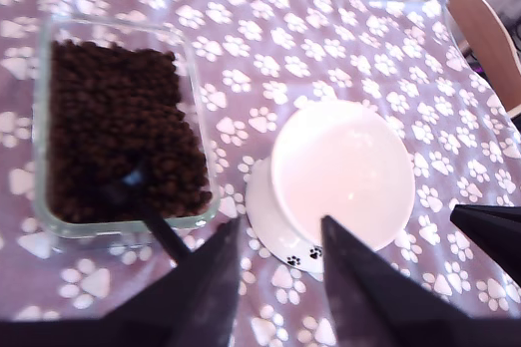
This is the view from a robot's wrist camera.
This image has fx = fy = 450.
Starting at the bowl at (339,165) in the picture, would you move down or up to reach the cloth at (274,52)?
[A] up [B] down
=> A
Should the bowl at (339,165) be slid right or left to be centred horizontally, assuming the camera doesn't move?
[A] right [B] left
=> B
